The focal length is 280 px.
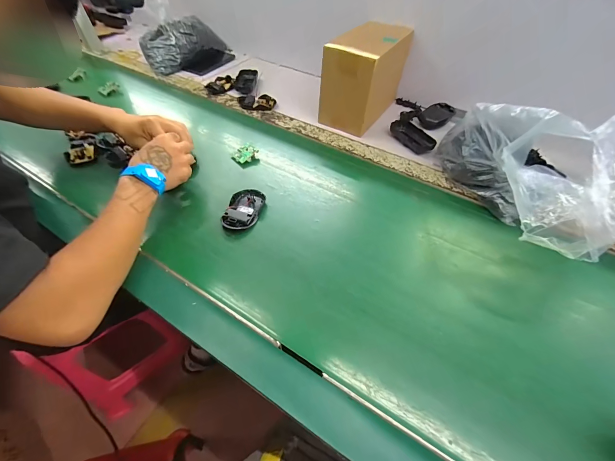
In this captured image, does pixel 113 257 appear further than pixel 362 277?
No

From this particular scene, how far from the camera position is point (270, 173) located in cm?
57.1

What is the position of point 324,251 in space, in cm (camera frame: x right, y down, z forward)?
(2.8, 3.5, 46.1)

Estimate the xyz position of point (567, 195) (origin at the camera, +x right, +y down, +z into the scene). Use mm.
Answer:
(398, -54, 428)

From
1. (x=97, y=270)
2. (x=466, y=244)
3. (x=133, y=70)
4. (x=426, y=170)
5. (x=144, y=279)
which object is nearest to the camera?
(x=97, y=270)

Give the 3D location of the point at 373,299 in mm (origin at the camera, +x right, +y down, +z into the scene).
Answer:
(99, 104, 422)

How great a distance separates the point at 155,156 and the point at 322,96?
14.92 inches

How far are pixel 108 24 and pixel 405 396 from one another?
1547 millimetres

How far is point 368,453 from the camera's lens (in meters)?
0.285

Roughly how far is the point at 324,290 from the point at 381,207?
0.618 feet

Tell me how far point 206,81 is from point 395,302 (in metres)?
0.773

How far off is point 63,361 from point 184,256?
62.1cm

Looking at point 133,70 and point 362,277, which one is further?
point 133,70

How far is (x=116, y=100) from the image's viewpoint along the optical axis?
2.542 feet

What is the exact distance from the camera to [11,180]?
0.446 m

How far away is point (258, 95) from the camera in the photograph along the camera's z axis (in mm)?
732

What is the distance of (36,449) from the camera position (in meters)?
0.815

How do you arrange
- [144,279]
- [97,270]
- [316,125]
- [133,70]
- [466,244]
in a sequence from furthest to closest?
[133,70], [316,125], [466,244], [144,279], [97,270]

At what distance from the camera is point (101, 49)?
94.0 cm

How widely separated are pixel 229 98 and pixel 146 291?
0.560m

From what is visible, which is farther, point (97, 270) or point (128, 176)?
point (128, 176)

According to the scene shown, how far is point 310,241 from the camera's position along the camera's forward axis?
0.471 meters

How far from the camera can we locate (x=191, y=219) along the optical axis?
488mm
